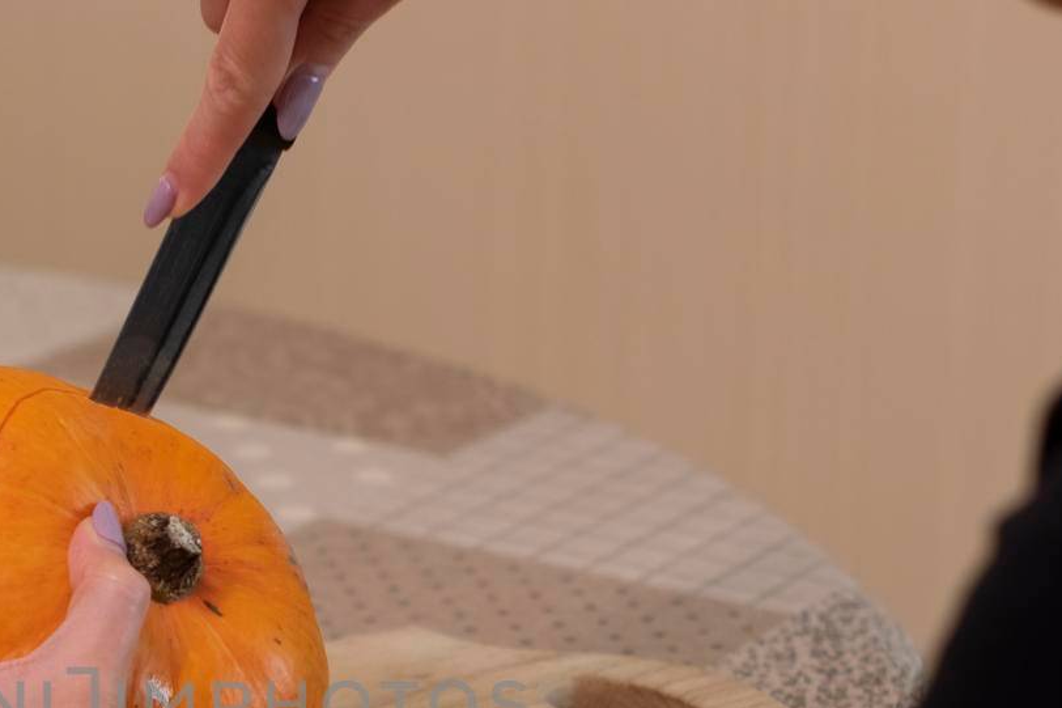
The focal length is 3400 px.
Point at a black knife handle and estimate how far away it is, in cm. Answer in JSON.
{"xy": [186, 275], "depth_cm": 109.3}
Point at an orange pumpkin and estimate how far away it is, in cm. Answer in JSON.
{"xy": [5, 583], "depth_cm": 97.7}
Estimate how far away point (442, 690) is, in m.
1.160
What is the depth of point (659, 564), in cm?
132.2
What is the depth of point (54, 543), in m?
0.990
